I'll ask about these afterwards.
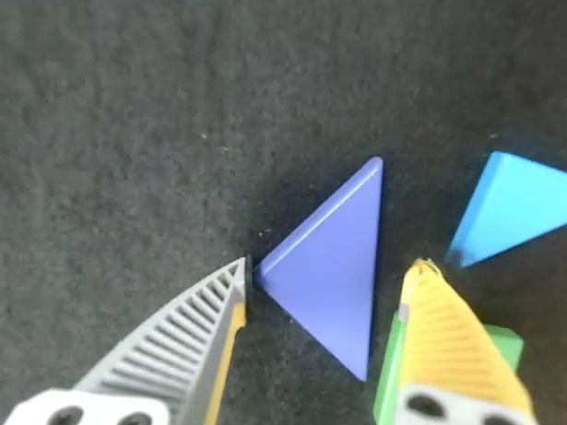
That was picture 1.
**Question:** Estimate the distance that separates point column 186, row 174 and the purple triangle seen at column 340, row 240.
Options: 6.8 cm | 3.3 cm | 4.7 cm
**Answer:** 4.7 cm

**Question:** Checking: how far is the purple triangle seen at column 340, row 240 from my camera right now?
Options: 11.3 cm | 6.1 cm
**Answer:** 11.3 cm

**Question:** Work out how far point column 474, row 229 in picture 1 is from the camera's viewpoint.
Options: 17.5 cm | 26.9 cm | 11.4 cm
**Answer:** 11.4 cm

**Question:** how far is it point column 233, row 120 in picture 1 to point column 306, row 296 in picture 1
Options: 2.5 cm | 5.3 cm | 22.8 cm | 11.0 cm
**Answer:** 5.3 cm

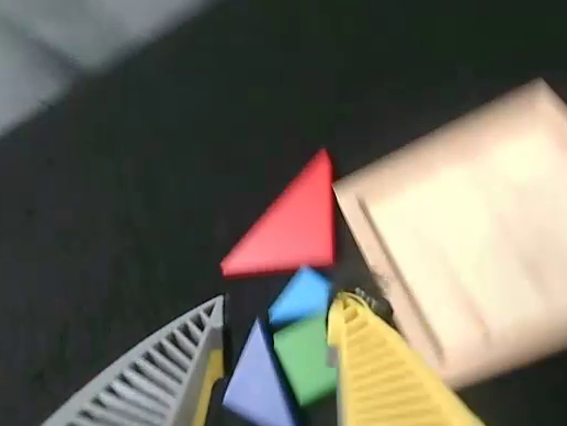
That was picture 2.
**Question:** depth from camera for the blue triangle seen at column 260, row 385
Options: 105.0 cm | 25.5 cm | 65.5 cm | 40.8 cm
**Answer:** 25.5 cm

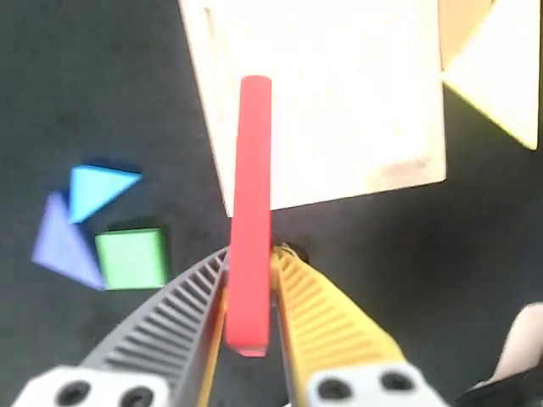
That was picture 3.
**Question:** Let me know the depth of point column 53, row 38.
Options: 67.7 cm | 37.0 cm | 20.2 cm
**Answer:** 20.2 cm

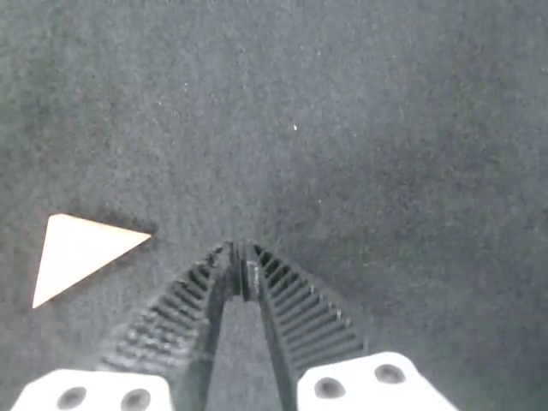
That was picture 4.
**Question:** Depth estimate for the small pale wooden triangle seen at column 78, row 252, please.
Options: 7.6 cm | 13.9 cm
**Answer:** 13.9 cm

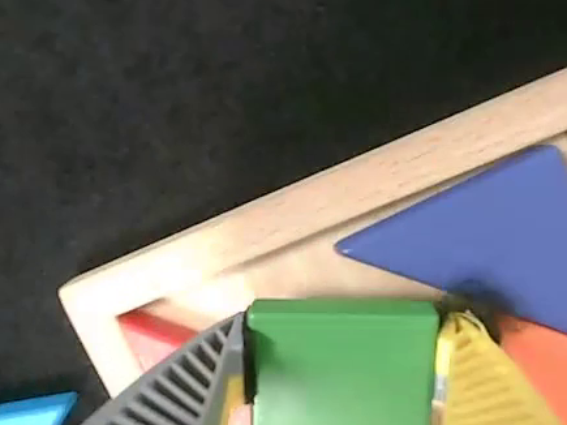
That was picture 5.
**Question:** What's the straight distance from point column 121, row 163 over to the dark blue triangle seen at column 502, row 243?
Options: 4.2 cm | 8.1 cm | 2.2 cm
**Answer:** 8.1 cm

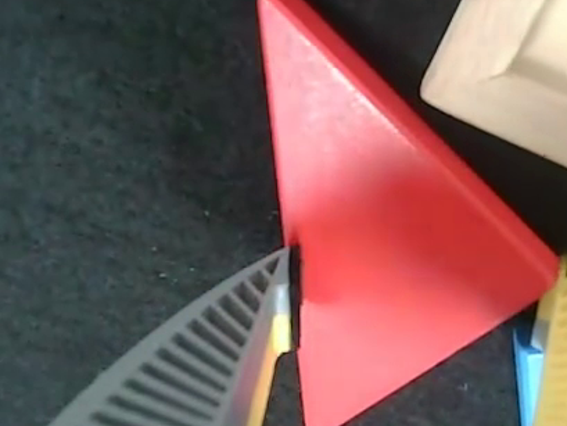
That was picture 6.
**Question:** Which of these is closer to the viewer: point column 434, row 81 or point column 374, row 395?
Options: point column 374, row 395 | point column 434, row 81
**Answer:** point column 434, row 81

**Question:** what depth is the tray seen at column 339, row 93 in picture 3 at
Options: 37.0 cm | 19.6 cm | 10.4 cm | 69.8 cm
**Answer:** 19.6 cm

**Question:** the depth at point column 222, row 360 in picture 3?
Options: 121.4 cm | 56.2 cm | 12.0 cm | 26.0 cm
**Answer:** 26.0 cm

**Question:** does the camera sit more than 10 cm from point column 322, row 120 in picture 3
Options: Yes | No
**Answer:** Yes

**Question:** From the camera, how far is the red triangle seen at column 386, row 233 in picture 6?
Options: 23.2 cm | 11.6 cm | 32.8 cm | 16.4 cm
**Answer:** 11.6 cm

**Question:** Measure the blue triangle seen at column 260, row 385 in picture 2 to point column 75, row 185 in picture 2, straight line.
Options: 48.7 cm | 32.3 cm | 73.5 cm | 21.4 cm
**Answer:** 21.4 cm

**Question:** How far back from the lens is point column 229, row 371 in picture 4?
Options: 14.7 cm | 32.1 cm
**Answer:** 14.7 cm

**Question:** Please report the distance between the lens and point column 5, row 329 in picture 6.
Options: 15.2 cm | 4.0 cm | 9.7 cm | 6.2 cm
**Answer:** 15.2 cm

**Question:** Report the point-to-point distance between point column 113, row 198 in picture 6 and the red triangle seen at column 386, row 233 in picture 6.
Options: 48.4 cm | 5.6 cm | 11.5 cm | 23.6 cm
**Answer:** 5.6 cm

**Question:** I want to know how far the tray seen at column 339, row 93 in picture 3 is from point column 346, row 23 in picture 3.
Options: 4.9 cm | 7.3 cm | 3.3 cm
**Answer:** 3.3 cm

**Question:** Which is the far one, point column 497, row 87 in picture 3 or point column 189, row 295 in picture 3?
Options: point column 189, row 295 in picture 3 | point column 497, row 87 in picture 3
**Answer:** point column 497, row 87 in picture 3

